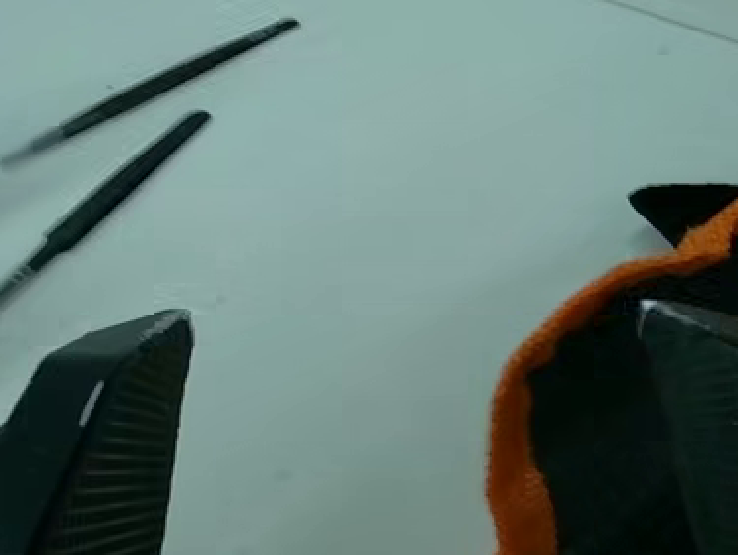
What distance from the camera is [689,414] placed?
0.092 metres

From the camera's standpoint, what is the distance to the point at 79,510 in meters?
0.062

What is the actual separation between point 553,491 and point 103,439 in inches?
3.31

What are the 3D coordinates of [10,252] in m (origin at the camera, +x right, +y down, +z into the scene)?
(-0.118, -0.008, 0.249)

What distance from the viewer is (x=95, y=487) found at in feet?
0.216

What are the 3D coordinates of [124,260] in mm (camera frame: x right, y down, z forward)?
(-76, -5, 238)

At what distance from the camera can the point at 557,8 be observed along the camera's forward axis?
316 millimetres

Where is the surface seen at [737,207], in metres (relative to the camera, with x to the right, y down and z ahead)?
(0.071, -0.014, 0.150)

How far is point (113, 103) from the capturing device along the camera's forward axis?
30.8cm

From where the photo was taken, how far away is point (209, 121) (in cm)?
29.1

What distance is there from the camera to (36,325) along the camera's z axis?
22.2 cm

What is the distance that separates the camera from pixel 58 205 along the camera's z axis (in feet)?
0.867

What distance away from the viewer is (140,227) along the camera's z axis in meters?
0.250

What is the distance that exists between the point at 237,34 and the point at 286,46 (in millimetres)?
28
